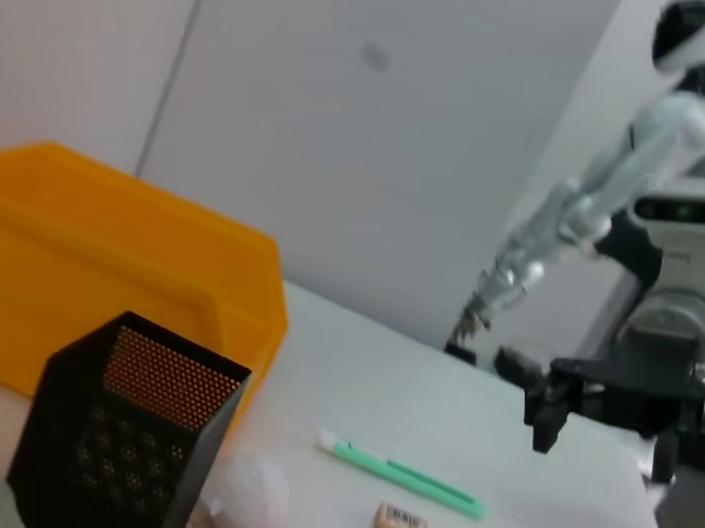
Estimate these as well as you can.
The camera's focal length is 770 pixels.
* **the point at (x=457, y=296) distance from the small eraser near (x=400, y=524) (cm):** 39.6
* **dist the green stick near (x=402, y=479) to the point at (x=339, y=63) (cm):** 44.7
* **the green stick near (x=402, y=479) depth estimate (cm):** 54.7
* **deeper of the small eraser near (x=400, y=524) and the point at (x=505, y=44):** point at (x=505, y=44)
